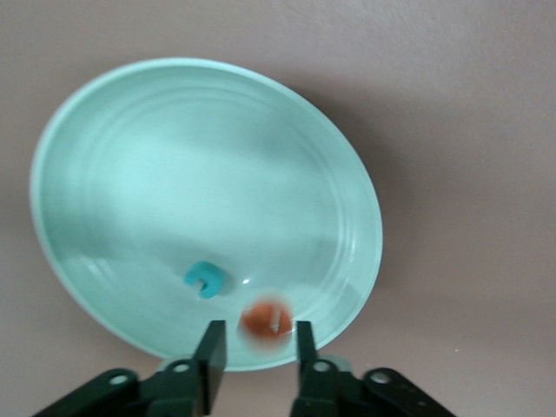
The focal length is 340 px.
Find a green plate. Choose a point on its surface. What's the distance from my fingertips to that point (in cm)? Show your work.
Where the fingertips would meet: pixel (259, 339), depth ≈ 16.4 cm
Green plate: pixel (191, 164), depth ≈ 19.5 cm
Forward = object depth - fingertip depth = 19.5 - 16.4 = 3.1 cm
Right of the fingertips ≈ -4.1 cm
Down from the fingertips ≈ -9.0 cm
Straight-line distance = sqrt(forward^2 + right^2 + down^2) = sqrt(3.1^2 + (-4.1)^2 + (-9.0)^2) = 10.4 cm
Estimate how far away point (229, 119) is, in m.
0.181
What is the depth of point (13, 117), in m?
0.199
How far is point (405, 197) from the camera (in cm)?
19.6
